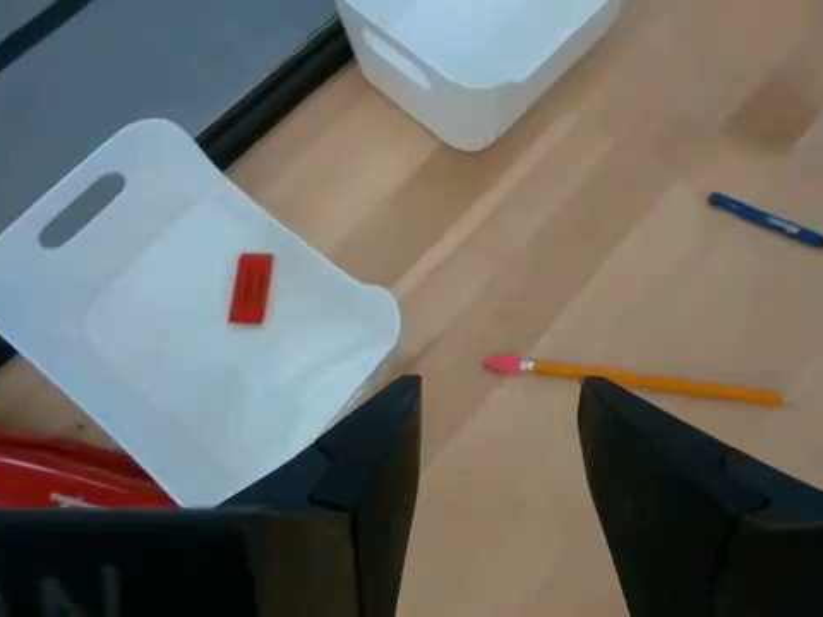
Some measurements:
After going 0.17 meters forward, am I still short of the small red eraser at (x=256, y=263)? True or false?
true

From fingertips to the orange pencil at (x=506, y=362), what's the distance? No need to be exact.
24 centimeters

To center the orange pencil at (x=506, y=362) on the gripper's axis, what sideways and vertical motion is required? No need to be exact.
3 centimeters right / 9 centimeters down

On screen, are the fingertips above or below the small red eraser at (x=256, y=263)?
below

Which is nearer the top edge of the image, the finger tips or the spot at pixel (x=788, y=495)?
the finger tips

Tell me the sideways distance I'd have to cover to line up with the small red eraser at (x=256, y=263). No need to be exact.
14 centimeters left

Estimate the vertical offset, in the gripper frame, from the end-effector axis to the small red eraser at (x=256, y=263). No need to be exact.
4 centimeters down

